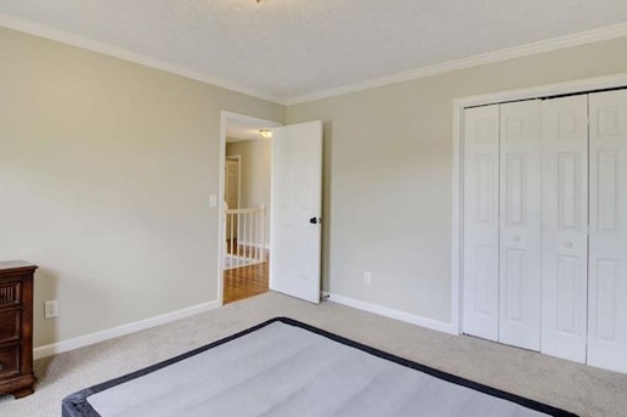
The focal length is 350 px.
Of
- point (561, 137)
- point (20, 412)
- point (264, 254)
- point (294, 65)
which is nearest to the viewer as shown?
point (20, 412)

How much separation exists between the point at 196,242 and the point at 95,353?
1193 millimetres

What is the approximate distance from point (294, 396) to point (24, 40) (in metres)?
2.88

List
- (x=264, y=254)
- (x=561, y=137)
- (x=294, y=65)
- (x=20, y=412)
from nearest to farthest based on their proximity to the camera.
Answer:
(x=20, y=412) → (x=561, y=137) → (x=294, y=65) → (x=264, y=254)

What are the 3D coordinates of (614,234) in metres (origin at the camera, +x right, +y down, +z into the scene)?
(2.08, 0.17, 2.37)

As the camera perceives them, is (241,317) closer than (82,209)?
No

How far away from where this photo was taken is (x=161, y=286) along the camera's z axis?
3260 mm

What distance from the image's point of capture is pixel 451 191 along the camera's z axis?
9.95 ft

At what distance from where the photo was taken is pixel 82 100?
8.92 feet

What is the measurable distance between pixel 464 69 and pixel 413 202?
1231mm

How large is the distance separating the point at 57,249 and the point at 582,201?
383cm

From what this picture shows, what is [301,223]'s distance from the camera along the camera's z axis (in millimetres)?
4017

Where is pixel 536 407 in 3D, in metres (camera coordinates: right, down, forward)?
(0.98, 0.87, 1.55)

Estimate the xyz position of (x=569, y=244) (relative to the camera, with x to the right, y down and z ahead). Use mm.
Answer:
(1887, 266, 2546)

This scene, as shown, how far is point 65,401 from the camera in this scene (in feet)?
5.17

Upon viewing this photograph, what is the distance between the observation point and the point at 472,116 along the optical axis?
9.68 feet

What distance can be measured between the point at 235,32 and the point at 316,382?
2324 millimetres

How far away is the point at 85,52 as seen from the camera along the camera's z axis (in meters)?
2.71

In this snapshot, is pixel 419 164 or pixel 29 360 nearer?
pixel 29 360

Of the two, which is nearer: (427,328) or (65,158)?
(65,158)

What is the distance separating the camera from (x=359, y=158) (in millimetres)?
3698

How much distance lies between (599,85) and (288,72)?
8.09 ft

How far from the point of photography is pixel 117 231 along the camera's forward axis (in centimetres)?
296
